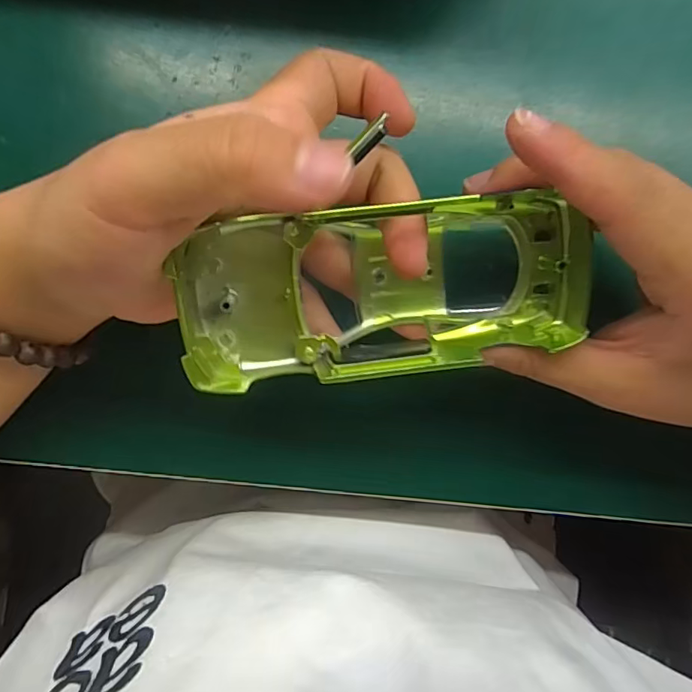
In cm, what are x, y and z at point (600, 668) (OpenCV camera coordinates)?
(10.5, 13.3, 21.1)

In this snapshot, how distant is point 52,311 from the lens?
0.550 ft

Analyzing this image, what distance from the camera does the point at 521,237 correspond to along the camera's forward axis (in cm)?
18.0

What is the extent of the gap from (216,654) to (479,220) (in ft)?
0.586

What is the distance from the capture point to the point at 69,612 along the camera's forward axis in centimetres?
23.9

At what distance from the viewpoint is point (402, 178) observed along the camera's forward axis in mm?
172

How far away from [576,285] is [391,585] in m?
0.145

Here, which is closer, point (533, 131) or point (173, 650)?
point (533, 131)

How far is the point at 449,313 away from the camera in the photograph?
0.190m

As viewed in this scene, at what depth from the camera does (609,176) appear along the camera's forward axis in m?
0.138

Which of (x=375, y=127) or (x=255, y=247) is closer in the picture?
(x=375, y=127)

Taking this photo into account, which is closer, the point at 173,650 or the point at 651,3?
the point at 173,650

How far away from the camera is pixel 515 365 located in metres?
0.185

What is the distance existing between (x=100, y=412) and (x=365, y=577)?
0.174m

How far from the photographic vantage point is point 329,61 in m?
0.160

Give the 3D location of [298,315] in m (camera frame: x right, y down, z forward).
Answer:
(-0.016, -0.010, 0.175)

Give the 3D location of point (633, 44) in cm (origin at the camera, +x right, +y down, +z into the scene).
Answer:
(12.8, -13.3, 22.6)

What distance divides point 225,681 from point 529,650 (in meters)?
0.115

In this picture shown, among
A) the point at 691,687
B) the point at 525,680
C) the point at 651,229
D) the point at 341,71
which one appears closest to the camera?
the point at 651,229

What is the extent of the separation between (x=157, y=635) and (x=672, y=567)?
19.03 inches

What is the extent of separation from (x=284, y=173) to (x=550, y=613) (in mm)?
233

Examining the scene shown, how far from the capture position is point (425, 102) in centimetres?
22.2

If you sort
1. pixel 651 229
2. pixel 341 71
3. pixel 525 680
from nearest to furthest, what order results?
pixel 651 229
pixel 341 71
pixel 525 680
